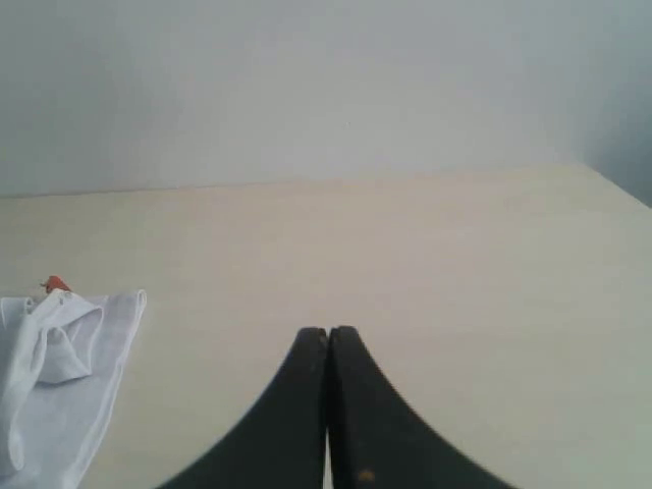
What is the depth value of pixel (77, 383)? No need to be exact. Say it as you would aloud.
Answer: thirty-six centimetres
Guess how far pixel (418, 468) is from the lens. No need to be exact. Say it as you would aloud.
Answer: six centimetres
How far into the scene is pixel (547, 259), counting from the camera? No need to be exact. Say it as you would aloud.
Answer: fifty centimetres
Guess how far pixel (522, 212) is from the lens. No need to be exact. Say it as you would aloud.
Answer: fifty-eight centimetres
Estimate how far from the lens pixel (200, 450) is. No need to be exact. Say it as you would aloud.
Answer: thirty-two centimetres
